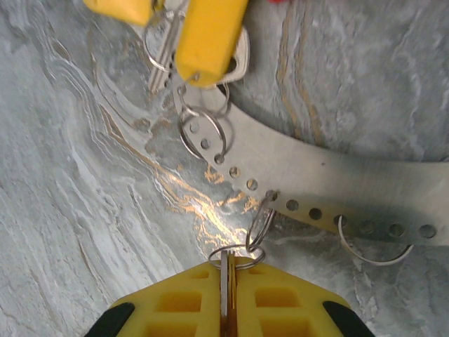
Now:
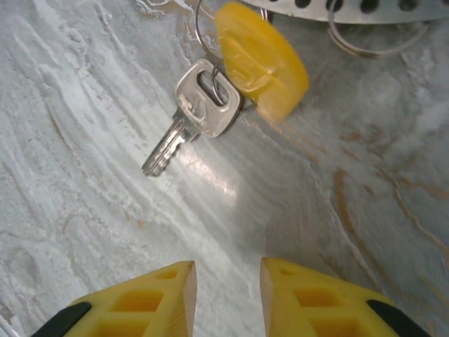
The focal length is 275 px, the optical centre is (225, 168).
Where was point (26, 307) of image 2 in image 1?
out of view
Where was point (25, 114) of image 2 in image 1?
[57, 240]
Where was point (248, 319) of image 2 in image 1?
out of view
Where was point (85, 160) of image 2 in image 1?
[107, 290]
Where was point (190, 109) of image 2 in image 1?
hidden
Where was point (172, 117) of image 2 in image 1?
hidden
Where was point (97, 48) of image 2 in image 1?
[126, 215]
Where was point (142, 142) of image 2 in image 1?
hidden
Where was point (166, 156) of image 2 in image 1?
hidden
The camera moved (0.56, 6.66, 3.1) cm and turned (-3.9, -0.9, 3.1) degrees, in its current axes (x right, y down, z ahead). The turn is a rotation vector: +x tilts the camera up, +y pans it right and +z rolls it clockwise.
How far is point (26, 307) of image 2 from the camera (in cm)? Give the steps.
Same point in image 1: out of view, so can't triangulate
Estimated depth ≈ 18.9 cm
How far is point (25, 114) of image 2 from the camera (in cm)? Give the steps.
Same point in image 1: (57, 240)
Lens distortion: small
With the camera's turn undone = (57, 240) rotated by (3.9, 0.9, -3.1) degrees = (69, 228)
Shift in y = 228 - 114 = 114 px
Pixels from centre = 228 - 168 = 60 px
Depth = (focal length × move down - pixels from centre × move ahead) / shift = (275 × 6.66 - 60 × 3.1) / 114 = (1831.5 - 186) / 114 = 1645.5 / 114 = 14.4 cm
